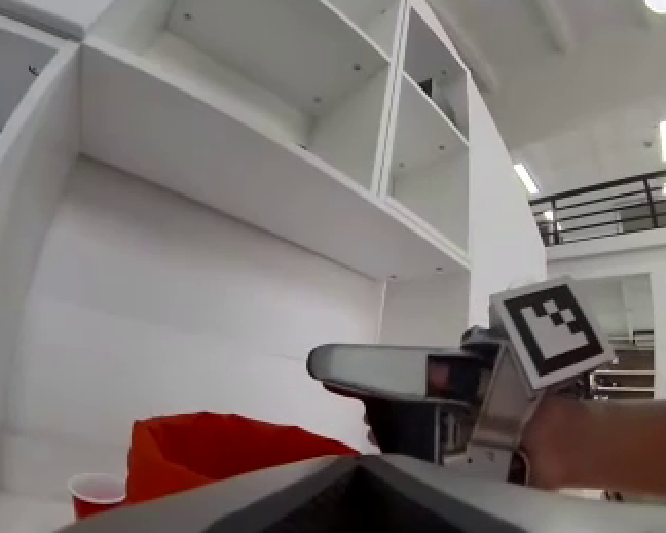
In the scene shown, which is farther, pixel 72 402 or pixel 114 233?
pixel 114 233

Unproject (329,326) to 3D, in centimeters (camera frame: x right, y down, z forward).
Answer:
(-0.6, 12.1, 62.3)

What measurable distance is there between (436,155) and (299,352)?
22.05 inches

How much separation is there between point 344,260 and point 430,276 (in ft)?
0.619

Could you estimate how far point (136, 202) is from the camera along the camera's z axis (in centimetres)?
42.8

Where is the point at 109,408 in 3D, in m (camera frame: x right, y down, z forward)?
(-0.318, 0.190, 0.355)

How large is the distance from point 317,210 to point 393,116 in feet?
0.689

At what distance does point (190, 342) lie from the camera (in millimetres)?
449

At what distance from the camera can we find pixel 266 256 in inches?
21.98

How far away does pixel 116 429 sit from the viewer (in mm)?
353

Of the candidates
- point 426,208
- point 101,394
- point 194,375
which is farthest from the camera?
point 426,208

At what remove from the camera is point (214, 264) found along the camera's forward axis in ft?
1.626

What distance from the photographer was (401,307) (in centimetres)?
67.7

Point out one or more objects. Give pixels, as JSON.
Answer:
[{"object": "container", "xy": [216, 453]}]

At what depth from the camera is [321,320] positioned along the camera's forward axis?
0.613 m

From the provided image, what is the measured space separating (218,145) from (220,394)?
371 mm

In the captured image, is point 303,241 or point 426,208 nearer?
point 303,241

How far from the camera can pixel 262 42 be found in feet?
1.681
